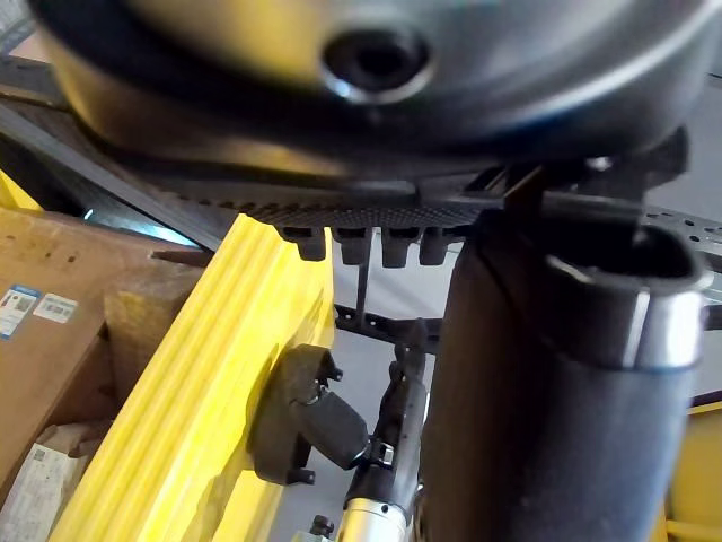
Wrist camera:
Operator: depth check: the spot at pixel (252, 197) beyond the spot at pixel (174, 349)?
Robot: nope
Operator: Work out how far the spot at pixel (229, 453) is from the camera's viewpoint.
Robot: 10.4 inches
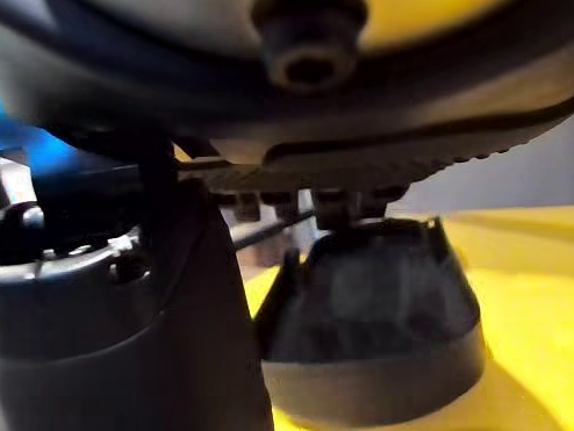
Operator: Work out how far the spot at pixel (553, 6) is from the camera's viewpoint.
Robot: 1.9 inches
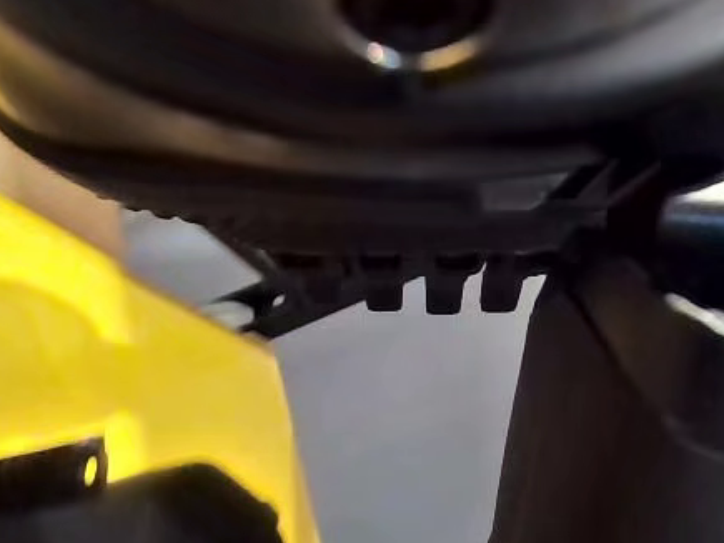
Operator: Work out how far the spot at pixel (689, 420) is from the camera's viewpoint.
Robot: 1.9 inches
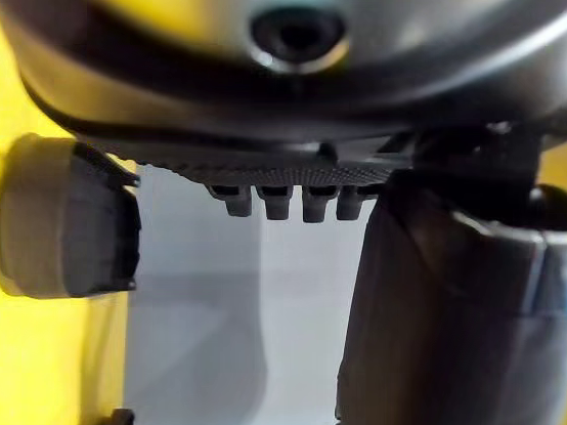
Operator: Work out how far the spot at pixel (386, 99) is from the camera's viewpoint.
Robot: 1.8 inches
